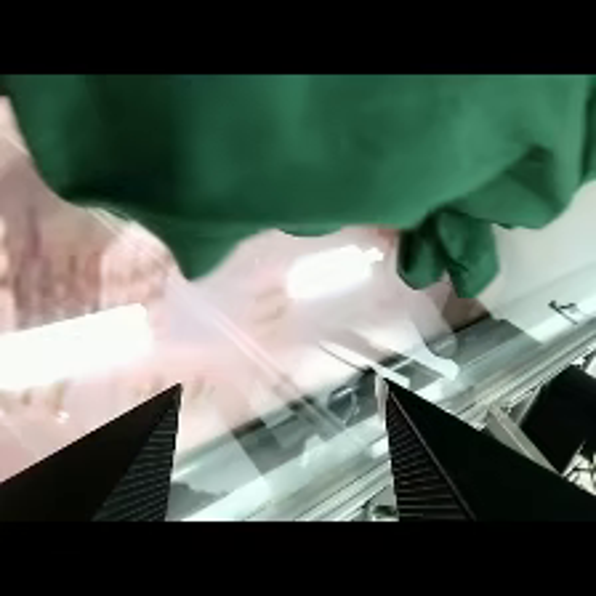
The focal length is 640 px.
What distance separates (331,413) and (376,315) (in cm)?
8.3

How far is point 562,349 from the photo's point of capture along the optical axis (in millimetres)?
812

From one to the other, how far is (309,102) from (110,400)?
168 mm

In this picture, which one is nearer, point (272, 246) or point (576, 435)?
point (272, 246)

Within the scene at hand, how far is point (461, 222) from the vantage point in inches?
16.42

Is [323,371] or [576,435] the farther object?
[576,435]

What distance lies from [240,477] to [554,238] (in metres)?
0.39

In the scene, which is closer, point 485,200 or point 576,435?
point 485,200

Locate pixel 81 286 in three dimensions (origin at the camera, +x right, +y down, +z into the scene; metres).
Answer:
(-0.082, -0.009, 0.265)

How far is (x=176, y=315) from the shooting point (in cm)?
30.9

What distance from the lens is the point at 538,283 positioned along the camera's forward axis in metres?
0.66

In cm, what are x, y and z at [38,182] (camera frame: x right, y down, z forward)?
(-8.5, -4.5, 22.8)

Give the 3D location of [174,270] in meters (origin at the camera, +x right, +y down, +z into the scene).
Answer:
(-0.047, -0.017, 0.291)

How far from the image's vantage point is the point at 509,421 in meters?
0.69

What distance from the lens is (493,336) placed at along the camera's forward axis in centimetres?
61.8

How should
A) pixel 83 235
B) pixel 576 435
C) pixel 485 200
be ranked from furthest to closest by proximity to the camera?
pixel 576 435, pixel 485 200, pixel 83 235

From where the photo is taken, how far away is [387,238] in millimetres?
396

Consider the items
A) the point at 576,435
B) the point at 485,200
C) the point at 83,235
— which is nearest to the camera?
the point at 83,235

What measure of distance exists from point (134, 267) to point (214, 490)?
0.648ft

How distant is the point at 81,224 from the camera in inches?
9.77

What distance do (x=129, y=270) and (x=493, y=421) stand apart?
0.52 m

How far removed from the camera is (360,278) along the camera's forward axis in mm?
400

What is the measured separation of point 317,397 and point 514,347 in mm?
313
